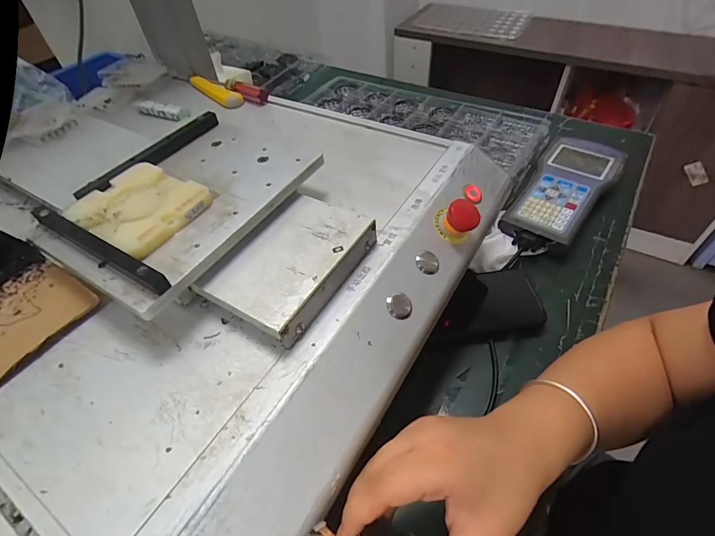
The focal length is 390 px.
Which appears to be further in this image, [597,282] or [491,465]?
[597,282]

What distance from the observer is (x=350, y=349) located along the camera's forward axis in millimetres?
265

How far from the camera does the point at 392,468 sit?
0.723 ft

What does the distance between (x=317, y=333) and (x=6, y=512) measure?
0.641 ft

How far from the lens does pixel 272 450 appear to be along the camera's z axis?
224 mm

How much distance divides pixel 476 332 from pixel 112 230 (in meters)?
0.348

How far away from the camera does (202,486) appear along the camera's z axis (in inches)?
8.24

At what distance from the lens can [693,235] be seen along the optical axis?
1306mm

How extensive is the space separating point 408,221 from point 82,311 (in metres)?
0.261

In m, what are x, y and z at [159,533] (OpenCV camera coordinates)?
(-0.101, 0.135, 0.197)

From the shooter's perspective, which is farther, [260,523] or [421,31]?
[421,31]

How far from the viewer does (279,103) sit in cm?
50.2

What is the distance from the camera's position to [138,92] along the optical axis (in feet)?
1.770

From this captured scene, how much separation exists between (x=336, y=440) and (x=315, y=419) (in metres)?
0.018

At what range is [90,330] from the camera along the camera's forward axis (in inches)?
11.16

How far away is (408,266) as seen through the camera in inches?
12.30

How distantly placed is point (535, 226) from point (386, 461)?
370mm

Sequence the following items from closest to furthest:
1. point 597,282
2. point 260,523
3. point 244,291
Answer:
point 260,523, point 244,291, point 597,282

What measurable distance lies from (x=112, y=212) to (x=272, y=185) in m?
0.122

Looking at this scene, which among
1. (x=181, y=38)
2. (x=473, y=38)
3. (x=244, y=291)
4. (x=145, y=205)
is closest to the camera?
(x=244, y=291)

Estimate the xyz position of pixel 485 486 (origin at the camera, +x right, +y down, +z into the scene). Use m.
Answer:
(0.071, 0.122, 0.216)

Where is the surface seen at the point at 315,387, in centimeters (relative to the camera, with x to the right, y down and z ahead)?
(-2.7, 7.6, 24.6)

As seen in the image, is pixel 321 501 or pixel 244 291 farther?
pixel 244 291
